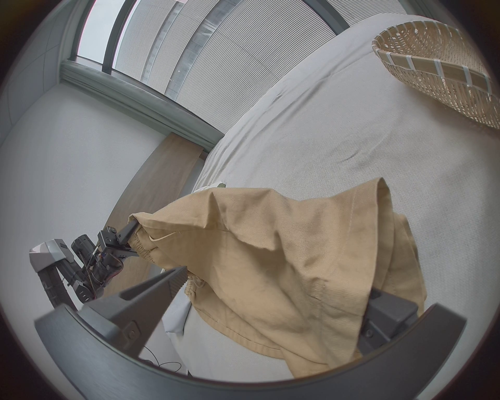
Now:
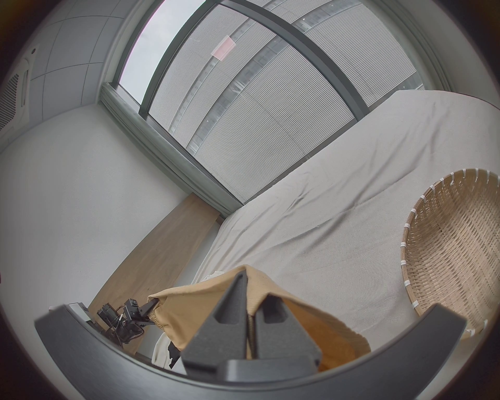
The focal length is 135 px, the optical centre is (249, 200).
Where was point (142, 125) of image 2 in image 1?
[108, 79]
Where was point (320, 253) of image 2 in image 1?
[300, 115]
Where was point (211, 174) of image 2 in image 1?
[187, 108]
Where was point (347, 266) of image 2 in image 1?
[330, 110]
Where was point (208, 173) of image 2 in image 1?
[183, 108]
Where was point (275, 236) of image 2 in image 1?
[255, 131]
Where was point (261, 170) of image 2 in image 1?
[240, 93]
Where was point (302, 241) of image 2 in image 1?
[281, 118]
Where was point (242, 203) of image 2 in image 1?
[224, 133]
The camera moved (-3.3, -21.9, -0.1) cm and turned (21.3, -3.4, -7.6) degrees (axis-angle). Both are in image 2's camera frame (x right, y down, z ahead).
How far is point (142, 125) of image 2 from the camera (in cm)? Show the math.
Match in image 1: (108, 79)
Lens distortion: too large to triangulate
Depth by eye ≈ 105.6 cm
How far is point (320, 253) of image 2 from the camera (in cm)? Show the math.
Match in image 1: (300, 115)
Lens distortion: too large to triangulate
Depth by eye ≈ 33.5 cm
